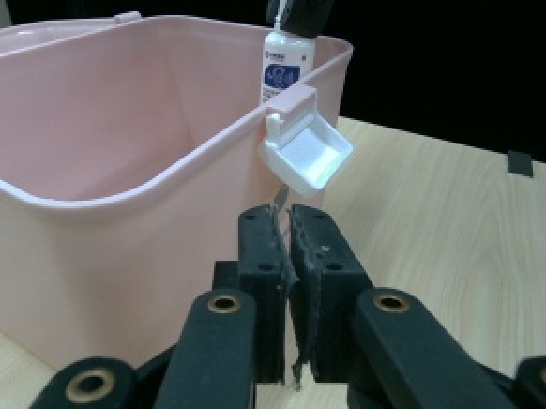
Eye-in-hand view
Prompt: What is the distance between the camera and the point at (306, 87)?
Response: Its depth is about 18.8 cm.

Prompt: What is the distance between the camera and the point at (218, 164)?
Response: Its depth is about 14.5 cm.

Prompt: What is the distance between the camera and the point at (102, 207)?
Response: Its depth is about 10.6 cm.

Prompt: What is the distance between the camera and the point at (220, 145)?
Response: Its depth is about 14.1 cm.

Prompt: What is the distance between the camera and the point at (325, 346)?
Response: Its depth is about 7.8 cm.

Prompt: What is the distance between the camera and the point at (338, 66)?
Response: Its depth is about 23.1 cm.

